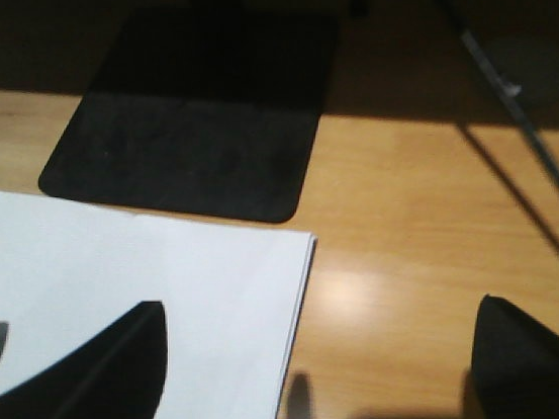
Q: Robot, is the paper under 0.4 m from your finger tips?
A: yes
